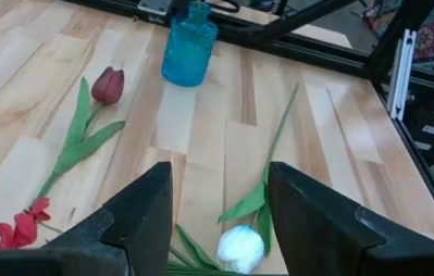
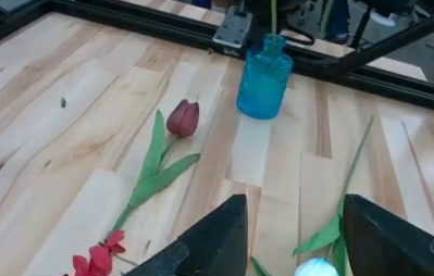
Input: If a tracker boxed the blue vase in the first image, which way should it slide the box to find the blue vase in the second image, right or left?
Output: right
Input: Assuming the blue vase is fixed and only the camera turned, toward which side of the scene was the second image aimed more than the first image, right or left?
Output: left
